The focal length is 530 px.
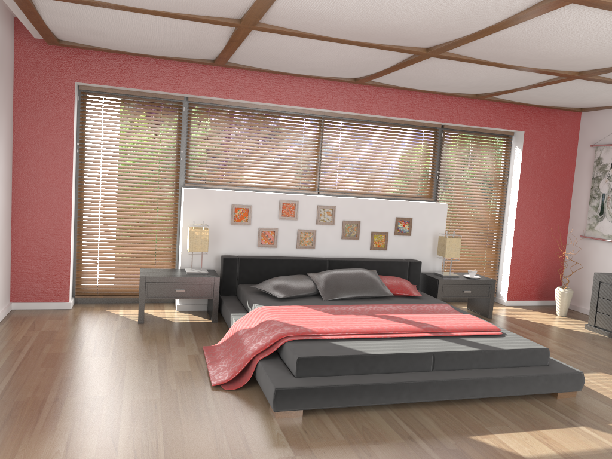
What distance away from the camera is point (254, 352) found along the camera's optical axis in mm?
3447

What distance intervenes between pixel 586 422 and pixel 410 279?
2607 millimetres

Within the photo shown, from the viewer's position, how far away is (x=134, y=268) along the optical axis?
5.32 m

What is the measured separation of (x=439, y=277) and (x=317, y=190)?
161 cm

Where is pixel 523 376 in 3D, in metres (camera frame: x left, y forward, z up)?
(-1.43, 3.47, -0.97)

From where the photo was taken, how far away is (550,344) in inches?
193

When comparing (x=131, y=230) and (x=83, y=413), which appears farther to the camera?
(x=131, y=230)

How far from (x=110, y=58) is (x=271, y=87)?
4.99 ft

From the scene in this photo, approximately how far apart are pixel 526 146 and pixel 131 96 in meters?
4.48

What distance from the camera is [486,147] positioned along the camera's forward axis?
634cm

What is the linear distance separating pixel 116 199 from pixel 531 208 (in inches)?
187

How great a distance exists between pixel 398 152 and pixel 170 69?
265 centimetres

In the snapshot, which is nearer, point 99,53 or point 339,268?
point 99,53

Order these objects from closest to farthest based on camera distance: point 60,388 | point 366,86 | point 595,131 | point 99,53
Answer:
point 60,388, point 99,53, point 366,86, point 595,131

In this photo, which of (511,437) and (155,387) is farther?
(155,387)

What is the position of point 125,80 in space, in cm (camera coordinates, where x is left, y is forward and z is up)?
(168, 493, 139)

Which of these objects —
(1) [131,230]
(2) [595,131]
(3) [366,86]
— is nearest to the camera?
(1) [131,230]

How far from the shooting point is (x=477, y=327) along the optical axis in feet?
13.0

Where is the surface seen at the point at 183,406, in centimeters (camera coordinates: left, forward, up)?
(72, 310, -103)

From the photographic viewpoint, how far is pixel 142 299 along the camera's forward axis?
4.66m

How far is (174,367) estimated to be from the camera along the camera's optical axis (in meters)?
3.69

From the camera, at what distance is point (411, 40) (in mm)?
3628

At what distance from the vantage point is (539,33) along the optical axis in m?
3.23
